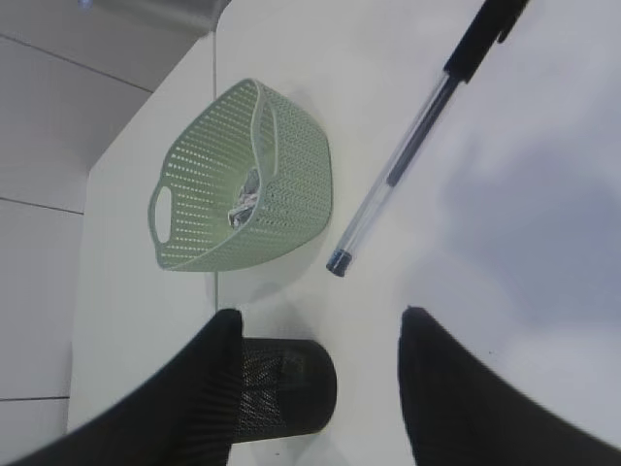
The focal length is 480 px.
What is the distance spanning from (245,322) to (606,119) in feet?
1.285

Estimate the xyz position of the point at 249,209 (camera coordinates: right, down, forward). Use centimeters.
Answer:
(-5.9, -0.8, 46.3)

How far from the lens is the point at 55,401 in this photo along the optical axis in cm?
93.6

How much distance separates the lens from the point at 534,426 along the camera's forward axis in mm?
70

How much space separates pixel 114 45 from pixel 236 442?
47.05 inches

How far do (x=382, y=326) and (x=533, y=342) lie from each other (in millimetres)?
119

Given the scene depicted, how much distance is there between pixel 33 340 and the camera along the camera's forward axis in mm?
941

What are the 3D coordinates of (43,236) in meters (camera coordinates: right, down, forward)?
(-0.560, 0.040, 1.007)

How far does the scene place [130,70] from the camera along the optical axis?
1281mm

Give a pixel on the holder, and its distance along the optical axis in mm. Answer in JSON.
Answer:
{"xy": [286, 388], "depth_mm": 375}

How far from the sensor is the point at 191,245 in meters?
0.546

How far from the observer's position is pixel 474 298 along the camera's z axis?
320mm

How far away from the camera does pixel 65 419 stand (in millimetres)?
937

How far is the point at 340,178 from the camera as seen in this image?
45.0cm

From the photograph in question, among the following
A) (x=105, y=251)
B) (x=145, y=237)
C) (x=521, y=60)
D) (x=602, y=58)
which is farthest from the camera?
(x=105, y=251)

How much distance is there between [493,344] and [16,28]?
4.058 ft

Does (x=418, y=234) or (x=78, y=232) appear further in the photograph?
(x=78, y=232)
